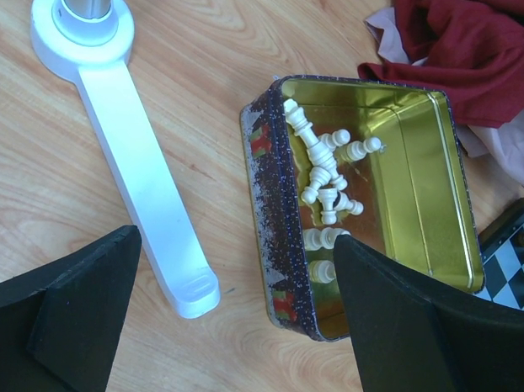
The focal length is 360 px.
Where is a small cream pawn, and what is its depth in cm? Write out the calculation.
Location: (326, 193)
Opposite edges: (328, 188), (328, 225)
Span in pixels = 225 − 188 = 37 px
Real span ≈ 2.8 cm
Depth = focal length × real span / span in pixels = 360 × 2.8 / 37 = 27.2 cm
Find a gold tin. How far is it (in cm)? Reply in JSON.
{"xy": [408, 182], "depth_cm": 33.7}
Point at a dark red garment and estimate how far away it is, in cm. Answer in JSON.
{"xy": [484, 32], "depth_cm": 29.9}
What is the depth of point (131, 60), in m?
0.249
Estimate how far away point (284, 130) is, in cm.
22.7
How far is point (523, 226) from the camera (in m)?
0.386
